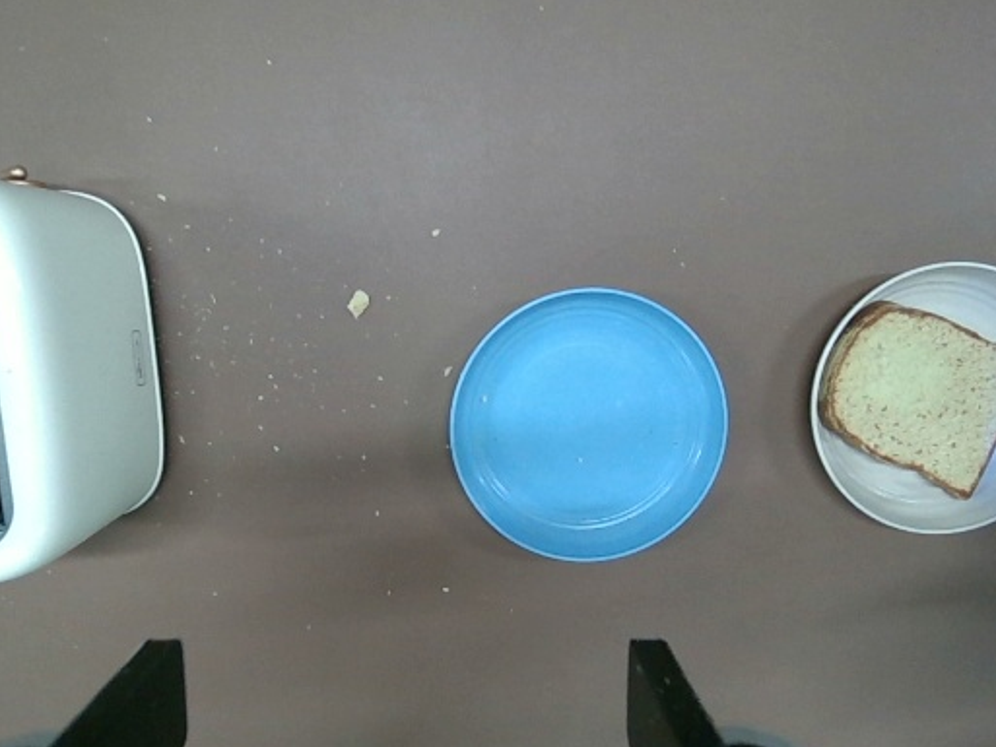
Prompt: Shift the hand to face the blue plate located at x=591, y=400: how much over and up or down? (Unit: cm) Round it.
Response: Right by 11 cm and up by 1 cm

Prompt: how much to nudge the hand left or right for the white rounded toaster located at x=12, y=286
(Unit: cm) Round it.
Response: Left by 22 cm

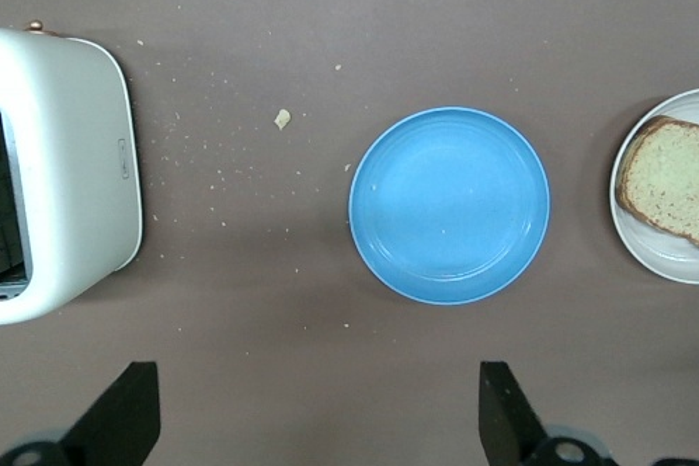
Prompt: Shift the hand to face the toaster located at x=31, y=104: how much over and up or down? (Unit: cm) Round it.
Response: Left by 22 cm and up by 9 cm

Prompt: how much to nudge the hand left or right for the blue plate located at x=449, y=207
(Unit: cm) Round it.
Response: Right by 11 cm

